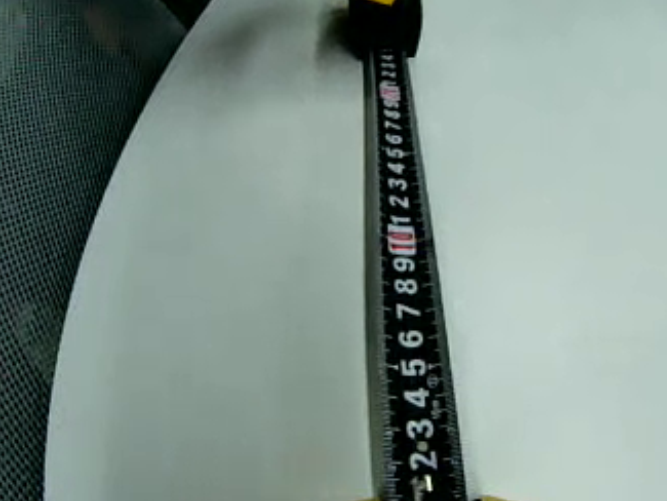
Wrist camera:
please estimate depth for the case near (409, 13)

230 millimetres

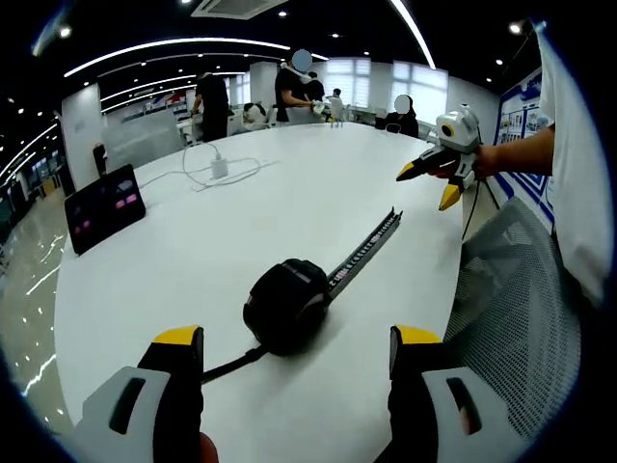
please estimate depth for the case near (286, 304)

147 millimetres

